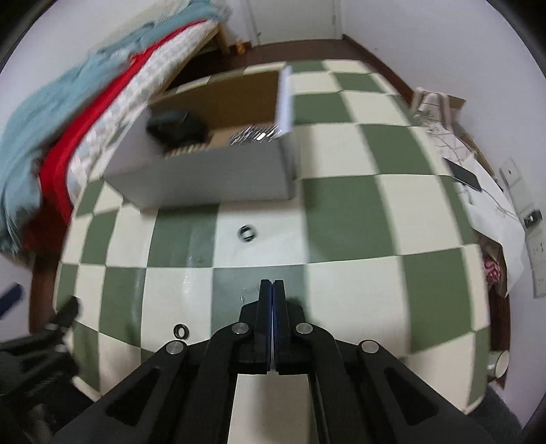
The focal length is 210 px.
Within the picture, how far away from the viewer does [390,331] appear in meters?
0.124

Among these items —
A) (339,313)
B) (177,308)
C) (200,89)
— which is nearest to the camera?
(339,313)

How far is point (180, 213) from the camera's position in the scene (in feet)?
0.643

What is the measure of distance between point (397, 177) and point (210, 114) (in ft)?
0.718

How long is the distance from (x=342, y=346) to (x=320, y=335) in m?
0.010

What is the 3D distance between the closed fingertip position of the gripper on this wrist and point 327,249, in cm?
5.6

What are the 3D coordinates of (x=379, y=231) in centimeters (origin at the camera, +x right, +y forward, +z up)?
(8.8, 15.6, 0.1)

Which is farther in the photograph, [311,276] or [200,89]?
[200,89]

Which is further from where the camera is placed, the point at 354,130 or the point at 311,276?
the point at 354,130

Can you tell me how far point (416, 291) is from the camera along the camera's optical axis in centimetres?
13.1

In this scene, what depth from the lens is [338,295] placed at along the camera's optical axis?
14.3cm

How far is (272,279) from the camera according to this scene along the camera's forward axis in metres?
0.156

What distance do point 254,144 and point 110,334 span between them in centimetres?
23.2

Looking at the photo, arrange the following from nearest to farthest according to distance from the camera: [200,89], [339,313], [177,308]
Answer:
[339,313] < [177,308] < [200,89]

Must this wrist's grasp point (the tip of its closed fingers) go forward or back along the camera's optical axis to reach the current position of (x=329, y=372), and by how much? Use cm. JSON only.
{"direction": "back", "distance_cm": 7.6}

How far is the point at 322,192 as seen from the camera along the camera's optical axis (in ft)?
0.586

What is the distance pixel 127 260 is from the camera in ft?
0.612

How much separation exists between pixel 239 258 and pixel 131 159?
6.52 inches

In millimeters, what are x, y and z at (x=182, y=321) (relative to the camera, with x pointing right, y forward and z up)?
(-74, 153, -74)

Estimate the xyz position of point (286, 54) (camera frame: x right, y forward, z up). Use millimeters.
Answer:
(122, 1286, 1484)

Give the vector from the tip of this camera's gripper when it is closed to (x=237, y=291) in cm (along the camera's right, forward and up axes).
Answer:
(-2.8, 2.7, -0.9)

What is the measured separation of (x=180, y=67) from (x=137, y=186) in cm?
93.4

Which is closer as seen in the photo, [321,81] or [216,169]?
[216,169]

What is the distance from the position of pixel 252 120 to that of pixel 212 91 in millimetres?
62

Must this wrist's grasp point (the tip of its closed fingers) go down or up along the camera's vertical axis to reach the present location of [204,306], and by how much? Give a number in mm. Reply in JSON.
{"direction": "down", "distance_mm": 23}

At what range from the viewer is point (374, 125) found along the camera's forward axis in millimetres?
205

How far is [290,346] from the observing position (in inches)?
2.79
